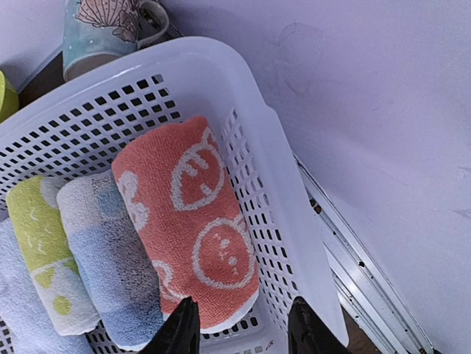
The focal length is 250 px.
The estimated width of the orange towel @ [171, 175] is 6.4 centimetres.
In the real scene, the white plastic basket @ [69, 136] and the light blue towel @ [120, 276] are separated by 11.1 centimetres, point to point.
